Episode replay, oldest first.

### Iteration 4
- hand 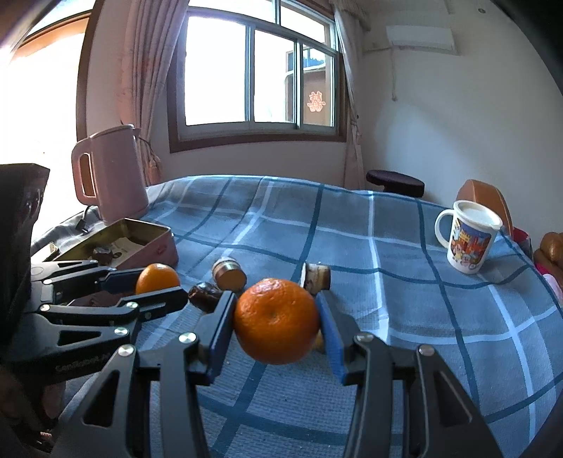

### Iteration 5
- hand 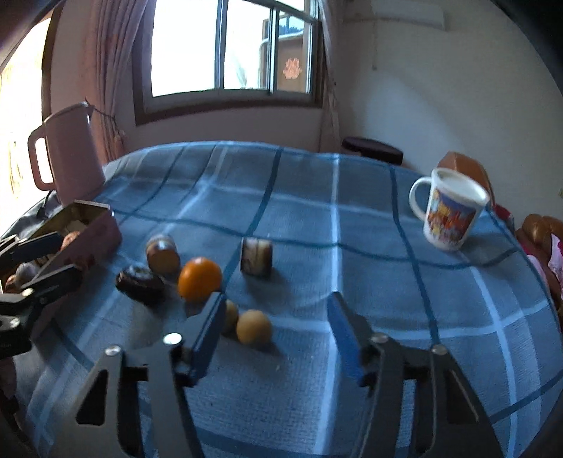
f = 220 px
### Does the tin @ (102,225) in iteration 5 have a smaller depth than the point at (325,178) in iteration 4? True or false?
true

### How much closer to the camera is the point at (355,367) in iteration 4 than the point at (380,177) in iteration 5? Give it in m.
0.261 meters

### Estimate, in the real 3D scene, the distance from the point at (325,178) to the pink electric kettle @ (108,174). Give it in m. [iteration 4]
2.077 meters

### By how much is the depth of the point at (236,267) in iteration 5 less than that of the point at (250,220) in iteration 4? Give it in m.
0.172 meters

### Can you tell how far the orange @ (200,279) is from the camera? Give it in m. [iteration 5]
0.165 meters

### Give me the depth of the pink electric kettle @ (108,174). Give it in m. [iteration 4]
0.363 meters

